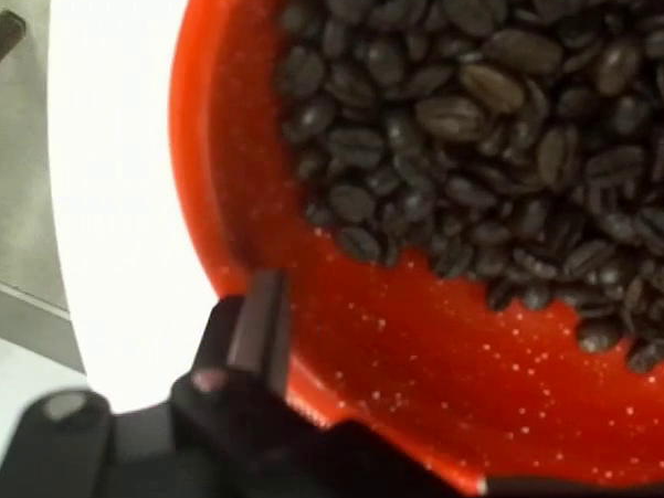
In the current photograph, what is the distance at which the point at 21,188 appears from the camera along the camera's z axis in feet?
4.47

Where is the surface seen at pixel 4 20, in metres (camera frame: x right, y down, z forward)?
(-0.447, -0.314, 1.106)

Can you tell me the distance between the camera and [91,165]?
227 mm

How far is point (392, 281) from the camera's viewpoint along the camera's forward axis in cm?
18.4

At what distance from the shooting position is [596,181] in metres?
0.16

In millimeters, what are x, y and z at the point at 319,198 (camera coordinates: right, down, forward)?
(-3, -11, 174)

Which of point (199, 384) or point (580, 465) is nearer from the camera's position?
point (199, 384)

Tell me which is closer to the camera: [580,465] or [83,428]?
[83,428]

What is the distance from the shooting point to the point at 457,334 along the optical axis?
0.19 m

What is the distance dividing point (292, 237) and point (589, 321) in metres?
0.07

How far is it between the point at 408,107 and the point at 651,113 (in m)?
0.05

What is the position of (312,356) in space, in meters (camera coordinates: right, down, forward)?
(-0.004, 0.023, 0.174)

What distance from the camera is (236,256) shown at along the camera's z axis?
0.538 ft

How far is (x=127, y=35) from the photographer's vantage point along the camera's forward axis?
19.5 cm

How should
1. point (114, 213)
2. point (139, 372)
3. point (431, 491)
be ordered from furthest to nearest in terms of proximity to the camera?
point (139, 372) → point (114, 213) → point (431, 491)

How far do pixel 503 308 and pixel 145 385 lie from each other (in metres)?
0.15

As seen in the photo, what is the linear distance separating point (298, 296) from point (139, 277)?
0.299 ft

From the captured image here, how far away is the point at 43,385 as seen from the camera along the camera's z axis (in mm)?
1450

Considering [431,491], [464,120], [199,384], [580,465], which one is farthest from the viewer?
[580,465]

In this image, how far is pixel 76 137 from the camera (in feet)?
0.73

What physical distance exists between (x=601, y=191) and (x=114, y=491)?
10.6cm

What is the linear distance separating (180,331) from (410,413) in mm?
104

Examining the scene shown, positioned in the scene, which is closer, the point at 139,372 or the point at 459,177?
the point at 459,177
